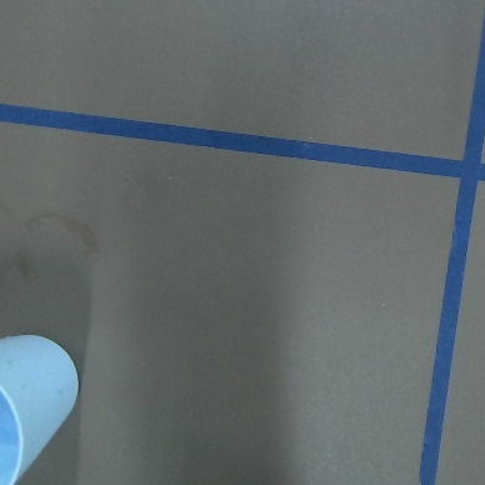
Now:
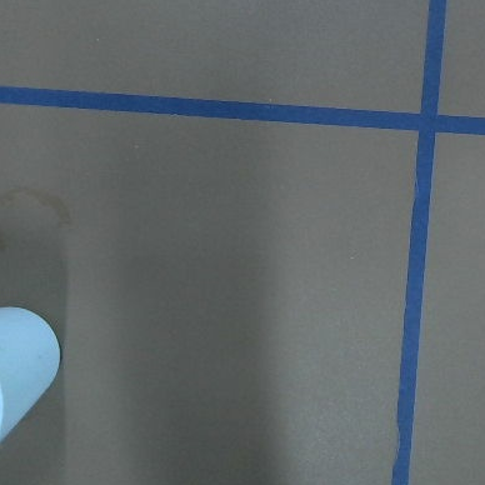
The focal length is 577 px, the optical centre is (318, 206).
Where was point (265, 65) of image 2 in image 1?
[306, 102]
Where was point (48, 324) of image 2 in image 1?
[68, 354]
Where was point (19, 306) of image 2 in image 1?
[40, 335]
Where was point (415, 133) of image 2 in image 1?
[456, 180]
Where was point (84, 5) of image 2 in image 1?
[125, 31]
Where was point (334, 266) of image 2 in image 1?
[365, 312]
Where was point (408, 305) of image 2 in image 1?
[438, 357]
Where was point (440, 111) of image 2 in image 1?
[484, 160]
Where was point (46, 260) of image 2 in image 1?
[71, 288]
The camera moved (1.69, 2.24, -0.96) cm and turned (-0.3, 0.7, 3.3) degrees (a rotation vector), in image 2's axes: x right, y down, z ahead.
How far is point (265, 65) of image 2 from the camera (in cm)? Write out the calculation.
In image 1: (306, 102)
Lens distortion: small
Corrected for the turn = (306, 102) rotated by (0.3, -0.7, -3.3) degrees = (293, 100)
Disparity in y = 100 - 65 = 35 px
Pixels from centre = 100 - 206 = -106 px
Depth = (focal length * move down - pixels from centre * move ahead) / disparity = (577 * 2.24 - (-106) * (-0.96)) / 35 = (1292.48 - 101.76) / 35 = 1190.72 / 35 = 34.0 cm
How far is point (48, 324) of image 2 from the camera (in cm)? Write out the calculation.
In image 1: (68, 354)
Lens distortion: small
Corrected for the turn = (68, 354) rotated by (0.3, -0.7, -3.3) degrees = (69, 366)
Disparity in y = 366 - 324 = 42 px
Pixels from centre = 366 - 206 = 160 px
Depth = (focal length * move down - pixels from centre * move ahead) / disparity = (577 * 2.24 - 160 * (-0.96)) / 42 = (1292.48 - (-153.6)) / 42 = 1446.08 / 42 = 34.4 cm
